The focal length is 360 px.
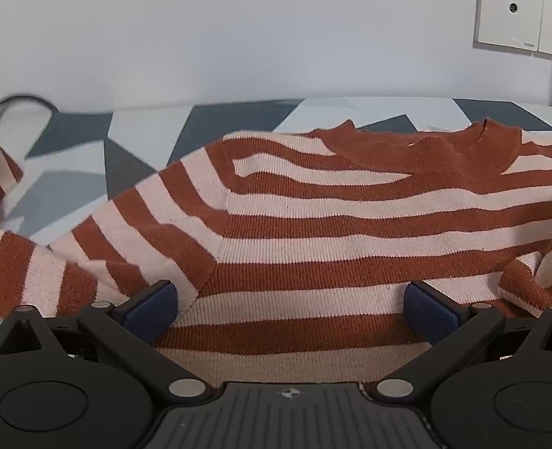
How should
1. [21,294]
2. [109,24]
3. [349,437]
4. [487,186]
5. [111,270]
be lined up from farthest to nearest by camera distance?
1. [109,24]
2. [487,186]
3. [111,270]
4. [21,294]
5. [349,437]

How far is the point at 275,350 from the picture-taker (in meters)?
0.142

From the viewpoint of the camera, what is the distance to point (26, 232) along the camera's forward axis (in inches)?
8.40

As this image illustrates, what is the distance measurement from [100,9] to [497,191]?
15.47 inches

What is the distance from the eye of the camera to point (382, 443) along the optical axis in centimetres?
4.7

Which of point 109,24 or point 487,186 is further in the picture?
point 109,24

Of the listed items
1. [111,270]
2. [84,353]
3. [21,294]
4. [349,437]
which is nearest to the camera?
[349,437]

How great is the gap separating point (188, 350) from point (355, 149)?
17.4cm

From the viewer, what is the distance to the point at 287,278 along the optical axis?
6.53 inches

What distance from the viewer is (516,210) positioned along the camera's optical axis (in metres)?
0.186

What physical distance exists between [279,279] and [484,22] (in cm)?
33.2

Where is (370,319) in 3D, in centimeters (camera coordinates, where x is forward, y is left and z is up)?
(14.7, -4.1, -4.2)

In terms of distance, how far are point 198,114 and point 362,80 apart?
16.9cm

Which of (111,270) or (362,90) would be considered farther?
(362,90)

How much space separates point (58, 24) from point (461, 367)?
434 mm

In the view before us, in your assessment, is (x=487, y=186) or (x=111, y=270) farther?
(x=487, y=186)

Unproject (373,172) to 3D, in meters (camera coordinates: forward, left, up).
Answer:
(0.223, -0.063, 0.033)

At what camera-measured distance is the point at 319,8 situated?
28.6cm

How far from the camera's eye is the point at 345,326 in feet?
0.479

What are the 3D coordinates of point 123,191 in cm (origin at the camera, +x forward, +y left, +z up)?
(23.9, 11.0, 2.3)

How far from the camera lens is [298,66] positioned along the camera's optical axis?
1.070 feet

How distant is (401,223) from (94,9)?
353 mm

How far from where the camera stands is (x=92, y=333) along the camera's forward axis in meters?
0.081
